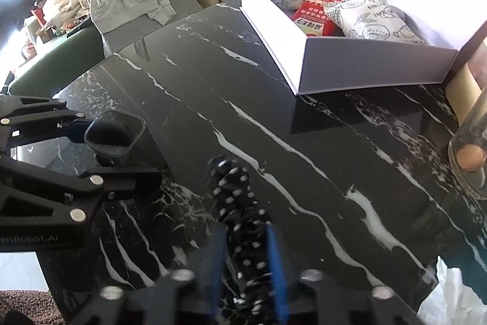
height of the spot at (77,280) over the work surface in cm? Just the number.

0.0

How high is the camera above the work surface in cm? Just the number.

14.3

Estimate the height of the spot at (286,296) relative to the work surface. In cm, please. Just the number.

6.2

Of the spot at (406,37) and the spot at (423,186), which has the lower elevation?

spot at (423,186)

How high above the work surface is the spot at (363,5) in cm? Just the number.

7.0

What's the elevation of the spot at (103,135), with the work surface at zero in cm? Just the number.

3.0

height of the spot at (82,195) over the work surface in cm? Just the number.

5.6

